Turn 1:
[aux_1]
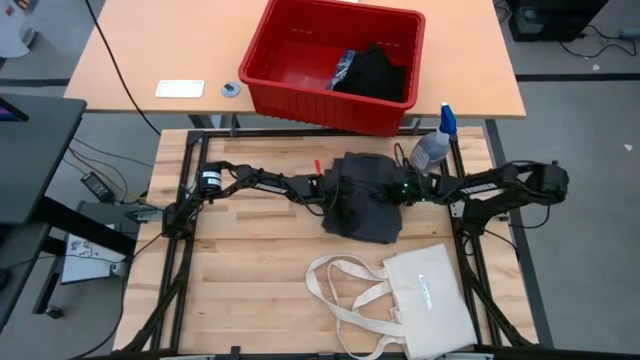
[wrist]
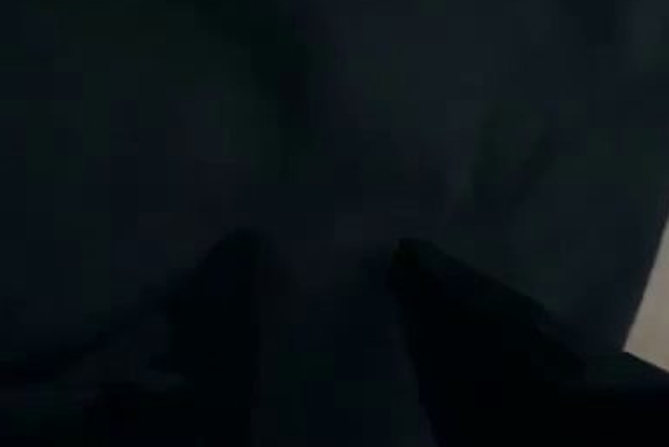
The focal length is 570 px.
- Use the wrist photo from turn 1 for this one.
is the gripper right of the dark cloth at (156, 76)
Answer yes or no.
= Yes
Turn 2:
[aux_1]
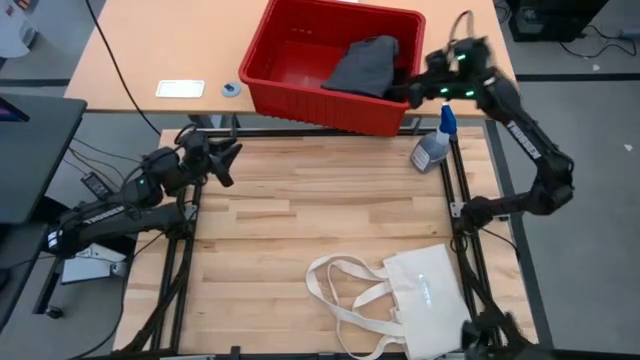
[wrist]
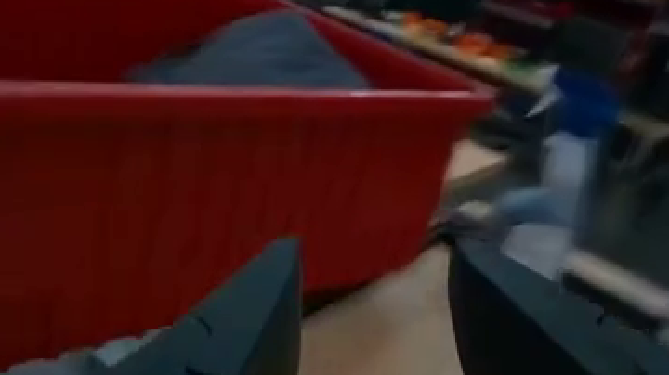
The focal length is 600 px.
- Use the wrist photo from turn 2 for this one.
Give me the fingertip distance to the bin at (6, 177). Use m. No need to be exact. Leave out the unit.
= 0.29
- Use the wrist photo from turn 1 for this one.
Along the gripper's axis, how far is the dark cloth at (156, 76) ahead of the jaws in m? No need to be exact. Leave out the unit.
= 0.02
